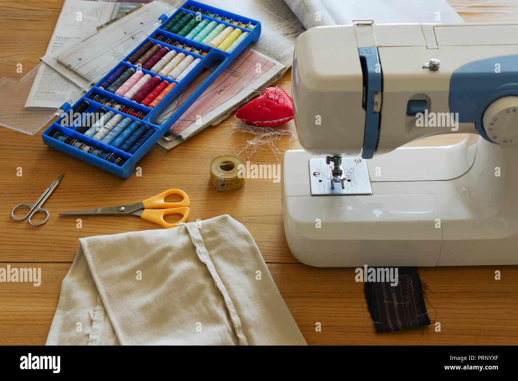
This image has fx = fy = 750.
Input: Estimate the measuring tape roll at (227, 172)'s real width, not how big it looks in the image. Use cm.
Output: 4.4cm
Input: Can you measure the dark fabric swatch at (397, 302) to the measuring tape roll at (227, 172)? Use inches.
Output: 10.5in
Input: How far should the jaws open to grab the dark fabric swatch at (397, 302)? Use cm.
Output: 6.7cm
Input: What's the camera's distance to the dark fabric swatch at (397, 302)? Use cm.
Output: 83.4cm
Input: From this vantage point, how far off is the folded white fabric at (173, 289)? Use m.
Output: 0.827m
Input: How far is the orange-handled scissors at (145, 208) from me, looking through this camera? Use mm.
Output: 921mm
